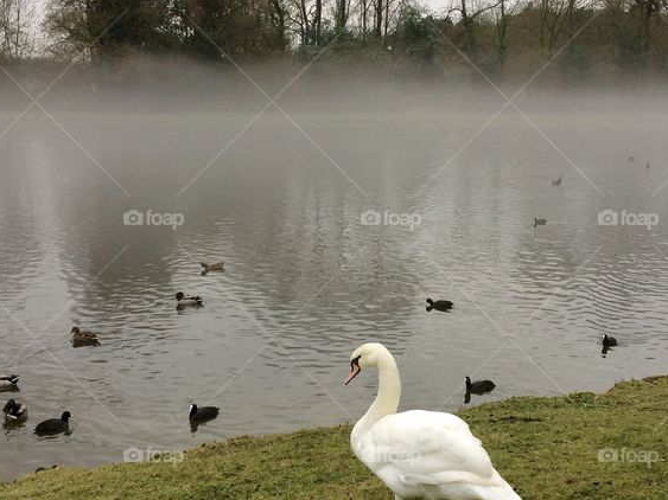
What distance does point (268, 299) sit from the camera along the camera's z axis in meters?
18.7

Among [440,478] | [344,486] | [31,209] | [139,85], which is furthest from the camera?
[139,85]

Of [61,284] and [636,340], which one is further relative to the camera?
[61,284]

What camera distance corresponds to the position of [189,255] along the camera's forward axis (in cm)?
2317

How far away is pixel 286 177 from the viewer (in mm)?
39995

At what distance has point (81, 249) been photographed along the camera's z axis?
78.5 ft

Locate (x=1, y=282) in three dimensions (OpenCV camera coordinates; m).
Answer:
(-8.15, 0.82, 20.22)

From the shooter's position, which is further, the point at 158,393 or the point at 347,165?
the point at 347,165

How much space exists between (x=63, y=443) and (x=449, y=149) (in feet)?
156

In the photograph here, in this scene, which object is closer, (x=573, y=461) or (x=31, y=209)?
(x=573, y=461)

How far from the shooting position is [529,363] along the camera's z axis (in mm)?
14155

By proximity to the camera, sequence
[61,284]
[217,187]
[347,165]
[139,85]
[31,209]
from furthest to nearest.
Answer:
[139,85]
[347,165]
[217,187]
[31,209]
[61,284]

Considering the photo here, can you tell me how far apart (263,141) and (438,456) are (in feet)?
191

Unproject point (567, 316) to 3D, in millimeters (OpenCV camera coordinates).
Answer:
(4947, 1419, 16865)

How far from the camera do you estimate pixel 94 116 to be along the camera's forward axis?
81347 millimetres

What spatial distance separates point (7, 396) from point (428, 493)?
31.2 feet

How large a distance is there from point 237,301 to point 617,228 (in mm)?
14749

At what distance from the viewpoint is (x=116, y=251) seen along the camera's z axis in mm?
23847

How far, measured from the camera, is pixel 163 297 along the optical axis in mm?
18932

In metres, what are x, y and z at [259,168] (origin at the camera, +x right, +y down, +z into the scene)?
(-3.98, -4.33, 43.86)

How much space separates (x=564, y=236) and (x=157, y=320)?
1415 cm

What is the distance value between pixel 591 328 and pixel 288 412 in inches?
280

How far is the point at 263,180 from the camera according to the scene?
127 ft
